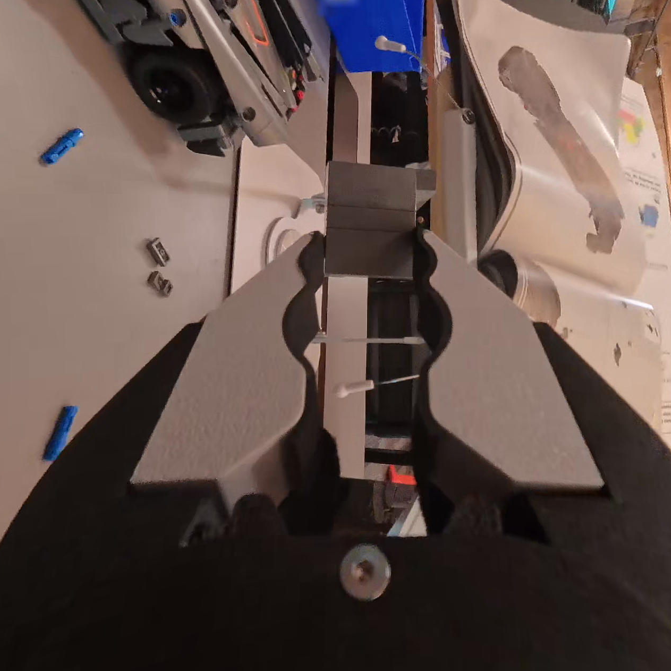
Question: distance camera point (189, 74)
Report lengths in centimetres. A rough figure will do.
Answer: About 22 cm.

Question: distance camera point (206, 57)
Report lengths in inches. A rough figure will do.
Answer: About 9 in.

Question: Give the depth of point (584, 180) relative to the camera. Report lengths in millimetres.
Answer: About 316 mm.

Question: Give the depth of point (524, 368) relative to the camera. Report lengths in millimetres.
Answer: About 81 mm.

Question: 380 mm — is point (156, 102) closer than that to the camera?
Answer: Yes.

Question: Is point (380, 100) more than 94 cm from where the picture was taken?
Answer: Yes.

